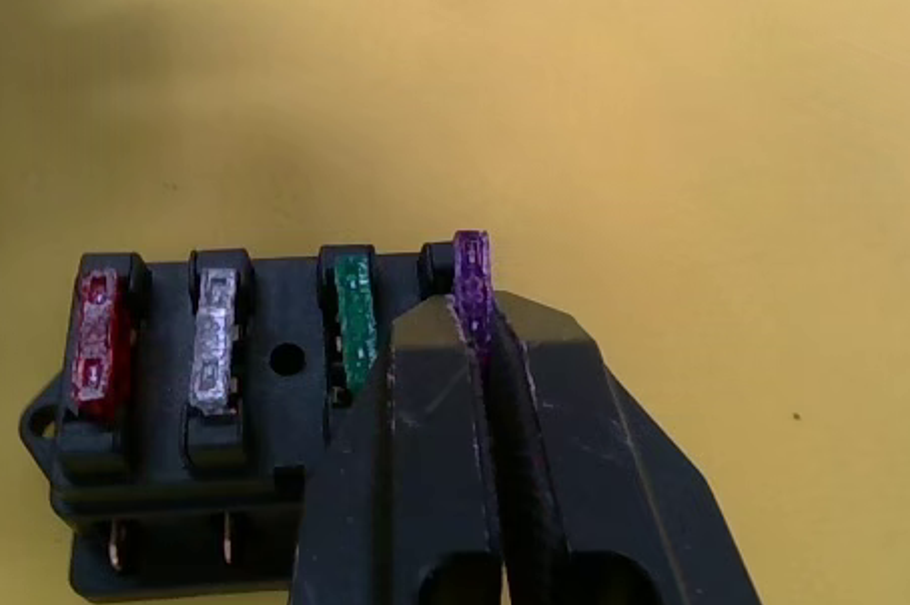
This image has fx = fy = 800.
Query: I'd like the real length of the red fuse at (x=103, y=325), please.
Result: 0.8 inches
Query: Can you estimate how far the red fuse at (x=103, y=325) is from the purple fuse at (x=472, y=285)?
Result: 2.0 inches
Query: The red fuse at (x=103, y=325) — depth?
Result: 4.3 inches
